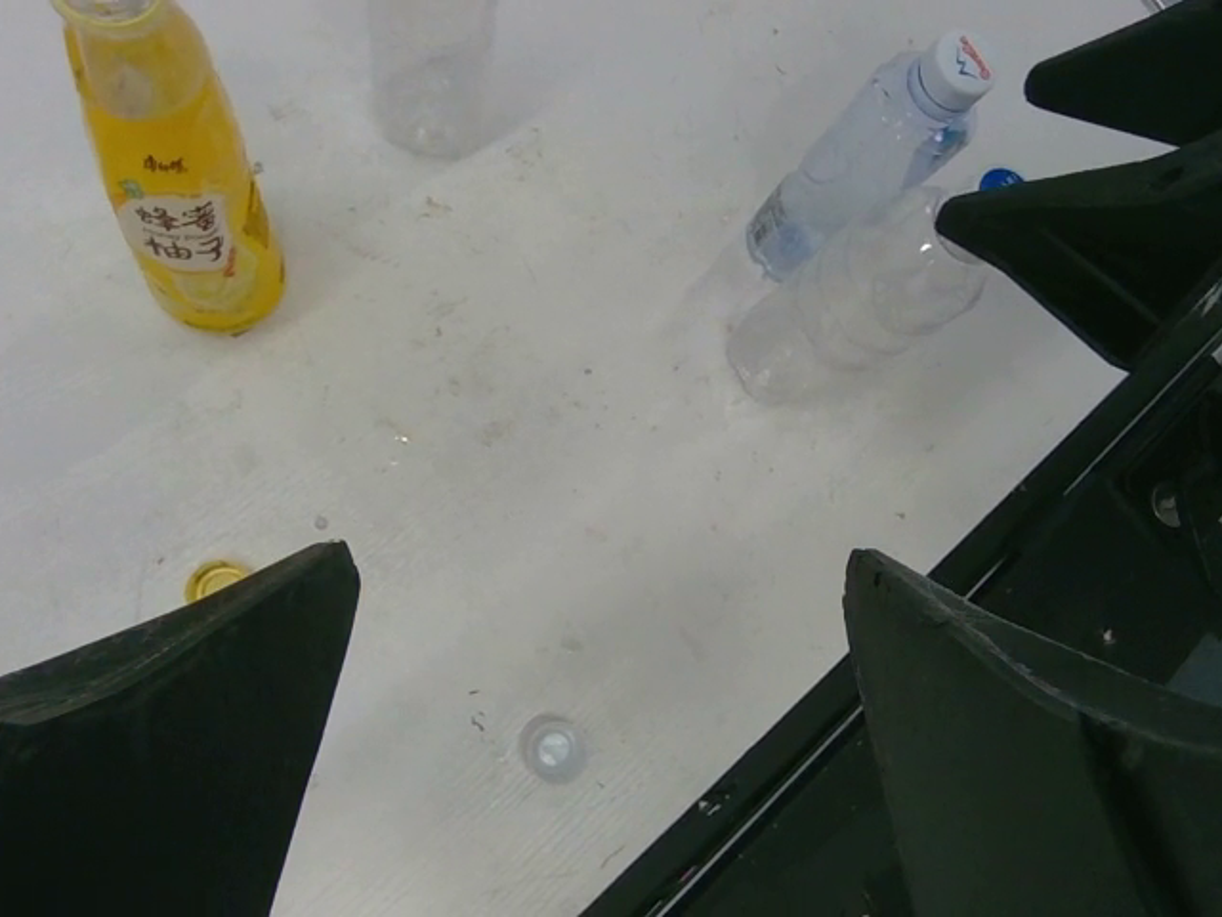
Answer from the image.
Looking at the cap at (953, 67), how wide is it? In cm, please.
3.2 cm

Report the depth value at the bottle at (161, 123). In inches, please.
10.9 in or so.

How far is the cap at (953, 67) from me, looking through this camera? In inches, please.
About 13.8 in from the camera.

